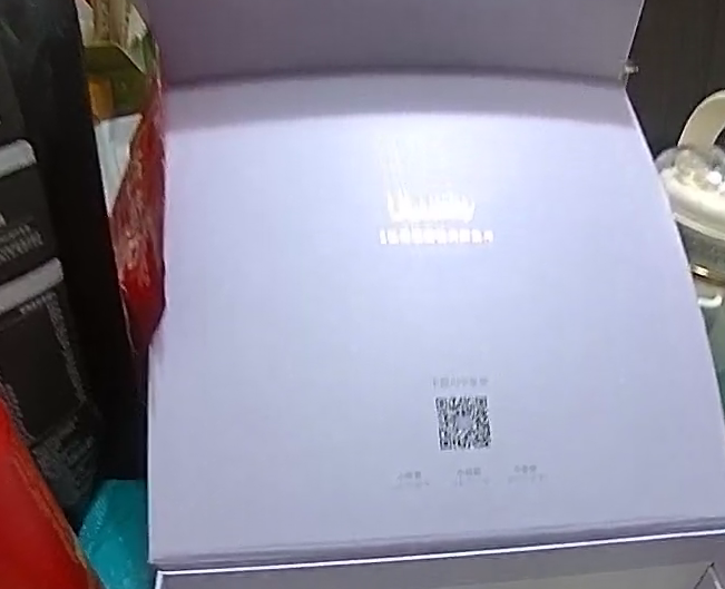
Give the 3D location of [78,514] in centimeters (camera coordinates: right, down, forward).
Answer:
(-13.2, 9.7, 28.5)

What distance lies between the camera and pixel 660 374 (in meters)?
0.251

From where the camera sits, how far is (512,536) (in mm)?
219

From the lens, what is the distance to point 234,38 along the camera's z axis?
0.973ft

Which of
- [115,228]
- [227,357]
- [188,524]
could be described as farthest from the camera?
[115,228]

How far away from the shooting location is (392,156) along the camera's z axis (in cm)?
29.0

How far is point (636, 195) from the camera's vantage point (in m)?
0.290

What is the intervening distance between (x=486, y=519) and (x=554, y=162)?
161 mm

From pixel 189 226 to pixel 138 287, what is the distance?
0.032 metres

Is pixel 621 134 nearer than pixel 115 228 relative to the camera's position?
No

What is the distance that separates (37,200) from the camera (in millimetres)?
233

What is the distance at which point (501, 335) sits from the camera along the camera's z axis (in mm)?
253

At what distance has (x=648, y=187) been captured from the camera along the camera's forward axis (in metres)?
0.294

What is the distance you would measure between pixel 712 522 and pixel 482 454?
0.096 m

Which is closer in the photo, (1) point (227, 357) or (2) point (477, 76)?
(1) point (227, 357)

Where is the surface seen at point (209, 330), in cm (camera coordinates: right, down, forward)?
(-5.6, 1.2, 24.8)

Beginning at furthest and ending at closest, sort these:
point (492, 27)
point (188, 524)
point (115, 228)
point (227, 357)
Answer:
1. point (492, 27)
2. point (115, 228)
3. point (227, 357)
4. point (188, 524)

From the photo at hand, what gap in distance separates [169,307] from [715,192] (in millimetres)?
245

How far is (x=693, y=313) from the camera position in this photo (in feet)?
0.870

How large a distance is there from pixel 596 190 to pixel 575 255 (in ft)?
0.126

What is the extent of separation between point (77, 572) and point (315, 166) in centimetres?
18.4

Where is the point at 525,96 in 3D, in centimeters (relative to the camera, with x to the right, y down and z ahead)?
(7.7, -9.8, 31.4)
